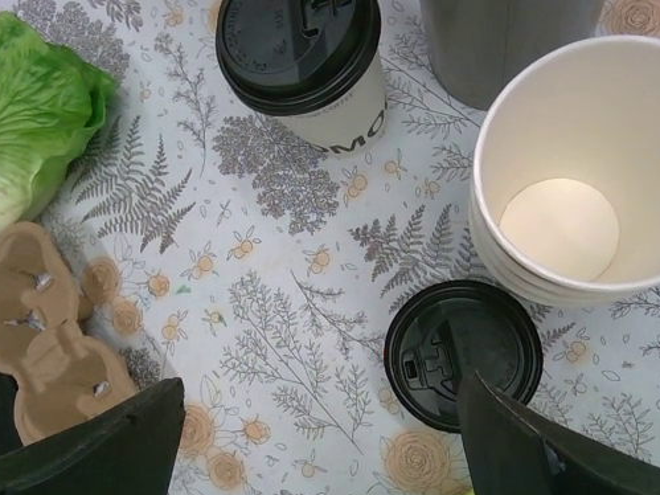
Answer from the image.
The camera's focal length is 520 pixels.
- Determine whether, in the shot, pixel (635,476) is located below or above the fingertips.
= below
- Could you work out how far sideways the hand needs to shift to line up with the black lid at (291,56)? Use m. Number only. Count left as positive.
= +0.017
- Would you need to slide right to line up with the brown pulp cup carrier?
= nope
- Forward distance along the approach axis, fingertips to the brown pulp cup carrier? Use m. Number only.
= 0.214
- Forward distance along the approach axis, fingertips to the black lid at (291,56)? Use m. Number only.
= 0.189
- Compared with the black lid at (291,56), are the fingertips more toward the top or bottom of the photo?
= bottom
